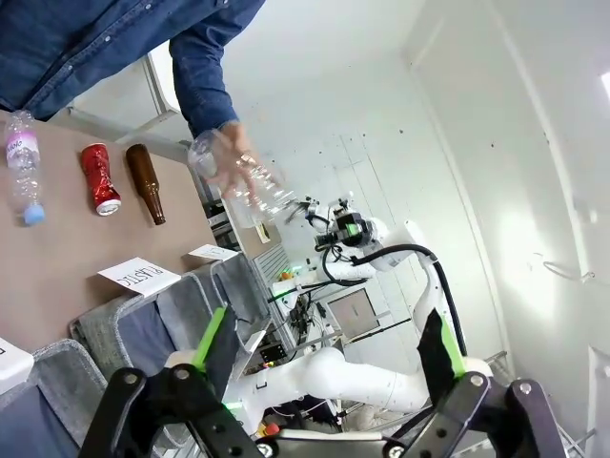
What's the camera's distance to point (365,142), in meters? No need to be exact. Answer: around 3.5 meters
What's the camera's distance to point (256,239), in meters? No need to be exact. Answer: around 2.3 meters
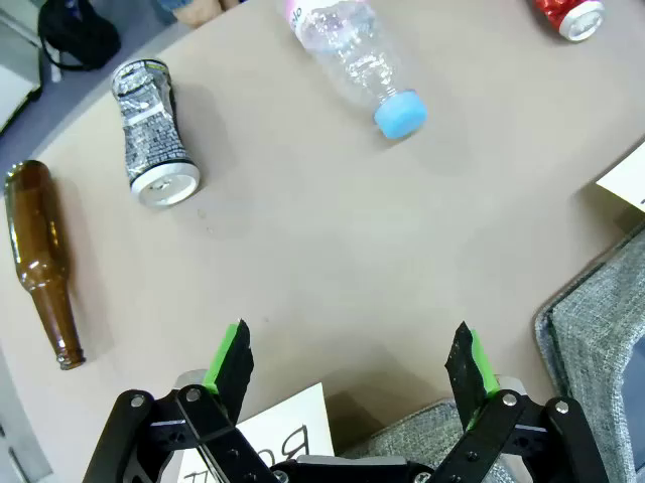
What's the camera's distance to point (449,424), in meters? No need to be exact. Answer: around 0.2 meters
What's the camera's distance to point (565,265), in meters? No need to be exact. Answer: around 0.2 meters
